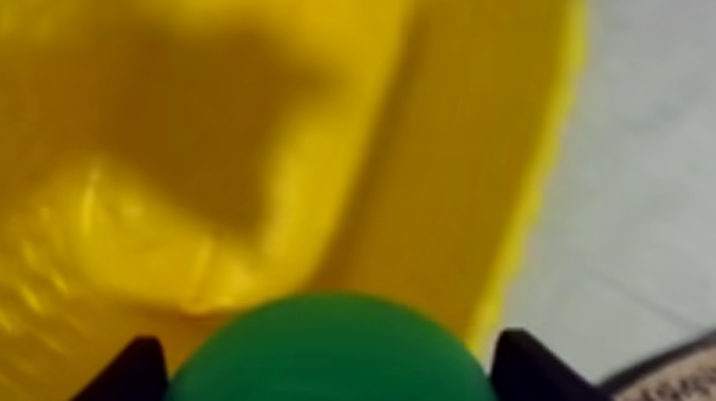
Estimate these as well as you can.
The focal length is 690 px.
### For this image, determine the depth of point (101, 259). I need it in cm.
approximately 30.1 centimeters

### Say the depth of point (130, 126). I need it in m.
approximately 0.301 meters

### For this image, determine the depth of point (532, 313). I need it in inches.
approximately 13.5 inches

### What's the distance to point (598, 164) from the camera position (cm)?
approximately 33.9 centimeters

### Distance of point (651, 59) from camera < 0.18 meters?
no

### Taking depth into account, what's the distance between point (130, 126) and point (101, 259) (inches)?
approximately 2.5 inches

